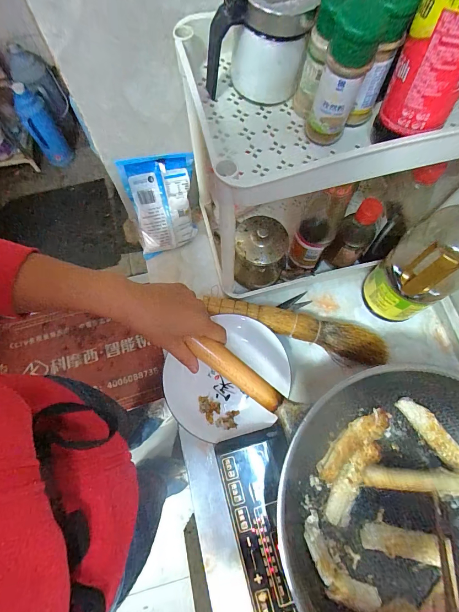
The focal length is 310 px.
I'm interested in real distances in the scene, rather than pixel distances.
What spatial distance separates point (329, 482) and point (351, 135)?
1.377ft

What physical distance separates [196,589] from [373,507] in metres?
0.91

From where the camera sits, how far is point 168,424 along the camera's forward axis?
1.17 meters

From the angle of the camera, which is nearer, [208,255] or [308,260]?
[308,260]

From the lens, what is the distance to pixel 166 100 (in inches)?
16.72

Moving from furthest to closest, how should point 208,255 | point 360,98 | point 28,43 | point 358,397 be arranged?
point 28,43, point 208,255, point 358,397, point 360,98

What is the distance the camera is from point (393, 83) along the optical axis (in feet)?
0.94

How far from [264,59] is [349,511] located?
52.0 cm

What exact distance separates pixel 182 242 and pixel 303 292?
24.0 cm

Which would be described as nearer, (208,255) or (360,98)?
(360,98)

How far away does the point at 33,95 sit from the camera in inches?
55.31

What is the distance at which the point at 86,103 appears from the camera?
1.345 feet

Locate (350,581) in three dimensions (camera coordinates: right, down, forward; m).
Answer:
(0.141, 0.323, 0.358)

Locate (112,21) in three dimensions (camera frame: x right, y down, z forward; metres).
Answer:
(-0.123, -0.298, 0.339)

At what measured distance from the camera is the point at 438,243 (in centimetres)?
37.0

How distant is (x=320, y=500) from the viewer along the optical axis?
39.4 centimetres

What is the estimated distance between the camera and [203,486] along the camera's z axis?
46.2 cm

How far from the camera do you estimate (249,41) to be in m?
0.30

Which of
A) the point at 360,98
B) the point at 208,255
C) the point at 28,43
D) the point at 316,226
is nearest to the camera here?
the point at 360,98

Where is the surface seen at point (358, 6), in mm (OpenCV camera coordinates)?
(97, -224, 242)

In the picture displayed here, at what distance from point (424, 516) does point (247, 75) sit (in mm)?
549

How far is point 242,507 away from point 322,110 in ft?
1.52

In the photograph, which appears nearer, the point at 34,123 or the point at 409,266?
the point at 409,266
